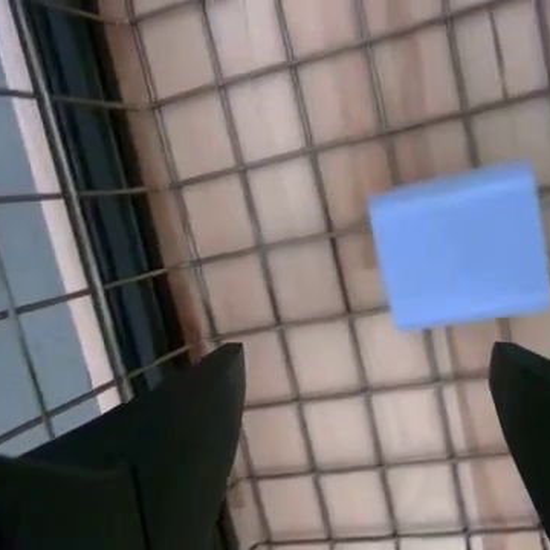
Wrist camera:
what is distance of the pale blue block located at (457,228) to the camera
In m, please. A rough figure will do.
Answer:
0.14 m
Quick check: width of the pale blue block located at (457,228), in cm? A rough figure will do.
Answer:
4 cm
